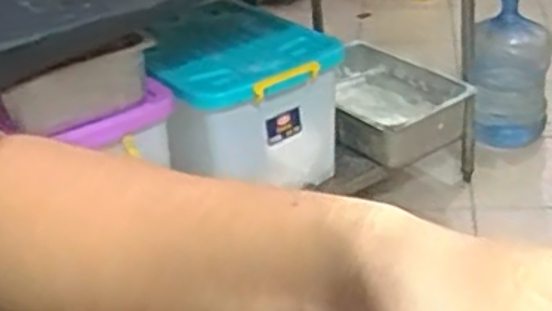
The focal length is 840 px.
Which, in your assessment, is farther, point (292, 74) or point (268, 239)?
point (292, 74)

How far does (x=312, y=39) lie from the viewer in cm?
199.5

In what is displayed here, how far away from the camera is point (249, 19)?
2071mm

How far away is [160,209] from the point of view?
320mm

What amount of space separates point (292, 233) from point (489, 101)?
2464 millimetres

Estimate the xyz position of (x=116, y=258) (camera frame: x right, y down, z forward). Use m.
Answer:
(-0.058, 0.038, 0.323)

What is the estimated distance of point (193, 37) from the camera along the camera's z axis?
2019mm

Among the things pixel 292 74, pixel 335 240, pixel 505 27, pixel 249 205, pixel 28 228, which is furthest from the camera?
pixel 505 27

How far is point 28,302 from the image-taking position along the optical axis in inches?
13.57

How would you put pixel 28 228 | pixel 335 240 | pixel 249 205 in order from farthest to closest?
pixel 28 228 → pixel 249 205 → pixel 335 240

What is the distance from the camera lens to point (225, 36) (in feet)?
6.670

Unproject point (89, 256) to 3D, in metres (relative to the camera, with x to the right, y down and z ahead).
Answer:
(-0.069, 0.038, 0.329)

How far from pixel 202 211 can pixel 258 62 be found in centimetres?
168.9

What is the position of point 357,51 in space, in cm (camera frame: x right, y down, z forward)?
(25.2, -32.3, 256.2)

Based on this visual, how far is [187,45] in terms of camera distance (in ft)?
6.508

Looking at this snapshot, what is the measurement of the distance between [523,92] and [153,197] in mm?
2417

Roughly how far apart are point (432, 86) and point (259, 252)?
2.194 metres

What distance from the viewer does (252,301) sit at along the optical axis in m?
0.290

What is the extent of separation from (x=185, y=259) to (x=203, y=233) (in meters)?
0.012

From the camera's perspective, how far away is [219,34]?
2.035 metres

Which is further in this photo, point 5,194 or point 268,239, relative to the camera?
point 5,194

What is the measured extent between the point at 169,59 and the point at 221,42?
0.164m

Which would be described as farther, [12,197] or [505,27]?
[505,27]
